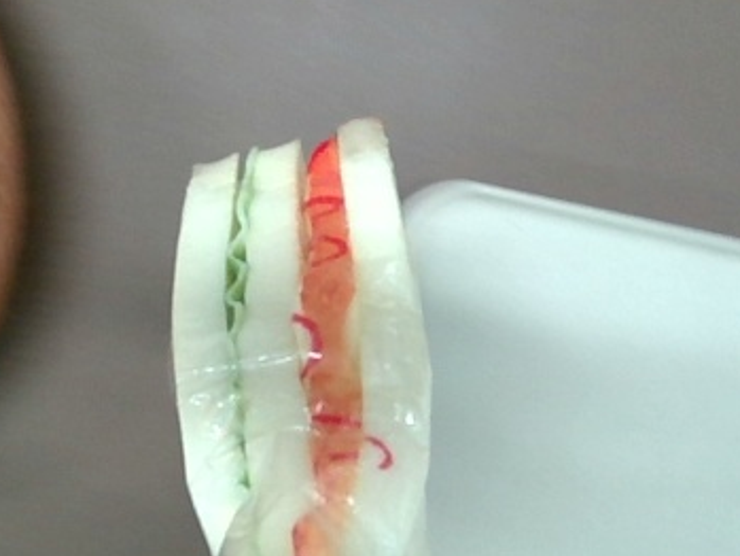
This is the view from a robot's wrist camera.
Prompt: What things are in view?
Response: Layered sandwich, white tray-like object, brown curved object, grey surface

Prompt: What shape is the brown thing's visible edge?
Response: Its visible edge is curved.

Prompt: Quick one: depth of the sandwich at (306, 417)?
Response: 0.151 meters

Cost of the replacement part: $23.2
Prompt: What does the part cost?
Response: $23.2

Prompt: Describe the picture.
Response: A wrapped sandwich-like item with white, green and orange-red layers is seen close up over a grey surface, beside a white tray-like object.

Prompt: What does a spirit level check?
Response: A spirit level checks whether a surface is level or upright.

